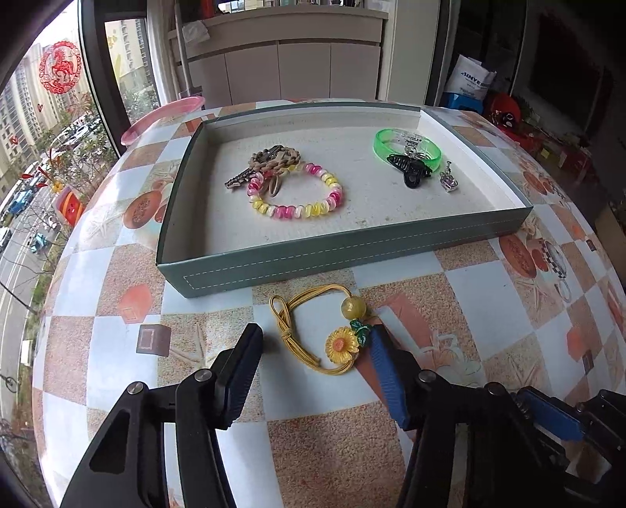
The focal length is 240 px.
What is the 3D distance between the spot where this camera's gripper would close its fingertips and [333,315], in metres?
0.013

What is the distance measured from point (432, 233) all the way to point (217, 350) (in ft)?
0.473

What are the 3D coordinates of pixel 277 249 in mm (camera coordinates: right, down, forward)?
(-19, -8, 116)

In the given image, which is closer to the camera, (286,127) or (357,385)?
(357,385)

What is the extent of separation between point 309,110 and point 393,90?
1231 mm

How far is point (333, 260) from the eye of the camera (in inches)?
5.37

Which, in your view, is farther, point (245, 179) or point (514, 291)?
point (245, 179)

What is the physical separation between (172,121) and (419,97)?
1.384m

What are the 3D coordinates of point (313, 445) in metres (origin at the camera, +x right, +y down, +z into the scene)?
(-0.001, 0.085, 0.093)

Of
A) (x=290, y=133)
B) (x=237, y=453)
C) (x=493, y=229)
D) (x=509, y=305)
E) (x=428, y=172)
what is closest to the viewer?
(x=237, y=453)

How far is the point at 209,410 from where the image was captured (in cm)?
6.3

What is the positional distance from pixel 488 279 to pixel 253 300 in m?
0.164

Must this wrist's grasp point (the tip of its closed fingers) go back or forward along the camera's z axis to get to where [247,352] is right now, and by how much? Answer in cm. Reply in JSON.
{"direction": "back", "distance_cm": 3.7}

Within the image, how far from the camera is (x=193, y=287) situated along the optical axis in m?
0.126

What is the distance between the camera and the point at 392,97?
3.559 ft

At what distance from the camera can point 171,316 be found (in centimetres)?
12.8

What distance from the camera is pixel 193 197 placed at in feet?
0.575

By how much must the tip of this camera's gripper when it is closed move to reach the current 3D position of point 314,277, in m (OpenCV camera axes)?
(-0.001, -0.029, 0.015)

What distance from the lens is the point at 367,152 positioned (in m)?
0.225

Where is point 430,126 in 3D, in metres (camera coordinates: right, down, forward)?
(0.151, -0.186, 0.253)

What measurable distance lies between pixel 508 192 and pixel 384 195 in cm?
13.1

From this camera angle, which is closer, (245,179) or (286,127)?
(245,179)

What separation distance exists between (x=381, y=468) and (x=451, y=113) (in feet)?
1.773

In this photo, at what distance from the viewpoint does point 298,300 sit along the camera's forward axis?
13.6 cm

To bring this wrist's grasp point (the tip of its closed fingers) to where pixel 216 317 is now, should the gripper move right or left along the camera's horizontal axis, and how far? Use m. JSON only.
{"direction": "left", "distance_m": 0.057}

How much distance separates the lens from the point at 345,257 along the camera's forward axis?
5.39 inches

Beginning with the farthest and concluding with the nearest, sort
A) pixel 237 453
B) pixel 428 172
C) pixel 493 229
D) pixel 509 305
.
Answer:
pixel 428 172, pixel 493 229, pixel 509 305, pixel 237 453
